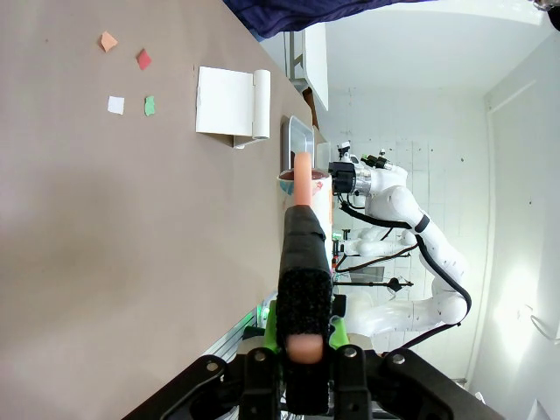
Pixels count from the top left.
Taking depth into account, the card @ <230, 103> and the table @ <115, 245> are 27.0 centimeters apart.
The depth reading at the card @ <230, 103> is 45.1 centimeters.
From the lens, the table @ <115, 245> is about 29.0 centimeters away.
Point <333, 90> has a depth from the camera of 420.2 centimeters.
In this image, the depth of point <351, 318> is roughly 98.6 centimeters.
